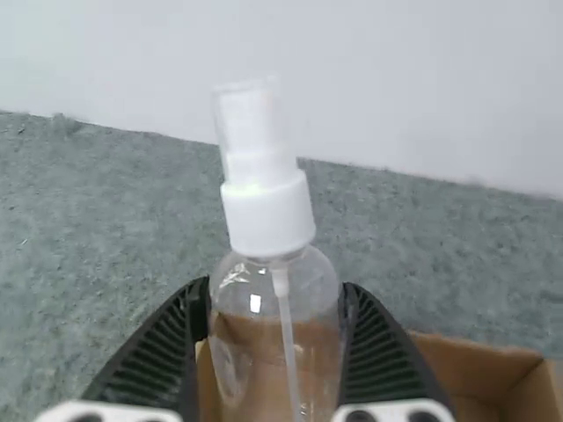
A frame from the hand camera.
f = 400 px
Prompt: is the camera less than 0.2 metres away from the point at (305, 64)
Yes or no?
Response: No.

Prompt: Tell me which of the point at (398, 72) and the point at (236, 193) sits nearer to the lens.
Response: point at (236, 193)

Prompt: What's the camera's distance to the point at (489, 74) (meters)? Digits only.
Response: 0.320

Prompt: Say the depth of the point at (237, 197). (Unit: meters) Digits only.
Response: 0.108

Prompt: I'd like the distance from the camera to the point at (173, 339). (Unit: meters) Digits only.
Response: 0.098

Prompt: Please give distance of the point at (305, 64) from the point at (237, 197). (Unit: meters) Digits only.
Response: 0.292

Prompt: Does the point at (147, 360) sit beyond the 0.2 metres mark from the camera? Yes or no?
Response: No.

